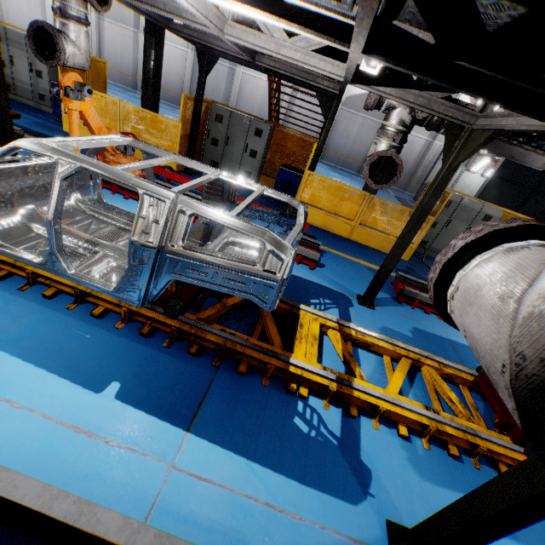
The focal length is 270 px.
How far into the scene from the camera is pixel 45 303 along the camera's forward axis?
11.0 ft

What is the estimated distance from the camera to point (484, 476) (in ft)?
10.6

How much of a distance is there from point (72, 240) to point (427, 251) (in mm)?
10286

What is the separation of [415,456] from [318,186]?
6945 mm

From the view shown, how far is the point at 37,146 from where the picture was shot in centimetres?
264

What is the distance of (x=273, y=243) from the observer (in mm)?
2510

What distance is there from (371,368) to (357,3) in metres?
5.03

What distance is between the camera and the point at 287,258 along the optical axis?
8.21 ft

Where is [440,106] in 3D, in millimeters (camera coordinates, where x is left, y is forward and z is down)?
(-2471, 4004, -2446)

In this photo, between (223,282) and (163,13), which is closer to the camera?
(223,282)

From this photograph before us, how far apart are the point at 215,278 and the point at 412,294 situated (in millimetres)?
4980

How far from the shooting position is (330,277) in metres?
6.20

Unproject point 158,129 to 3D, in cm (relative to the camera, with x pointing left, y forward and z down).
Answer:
(350, 838, -439)

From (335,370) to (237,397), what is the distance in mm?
1336

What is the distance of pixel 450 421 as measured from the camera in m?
3.42

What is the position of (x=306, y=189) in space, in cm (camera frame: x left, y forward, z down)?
(-103, 835, -254)

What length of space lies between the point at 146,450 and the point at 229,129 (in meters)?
9.30

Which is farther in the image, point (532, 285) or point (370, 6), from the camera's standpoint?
point (370, 6)

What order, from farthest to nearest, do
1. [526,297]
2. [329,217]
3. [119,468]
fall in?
1. [329,217]
2. [119,468]
3. [526,297]

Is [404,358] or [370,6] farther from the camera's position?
[404,358]

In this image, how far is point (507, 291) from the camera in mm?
914

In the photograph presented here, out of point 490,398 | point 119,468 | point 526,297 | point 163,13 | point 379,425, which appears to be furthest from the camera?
point 163,13

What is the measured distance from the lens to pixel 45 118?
9422 millimetres
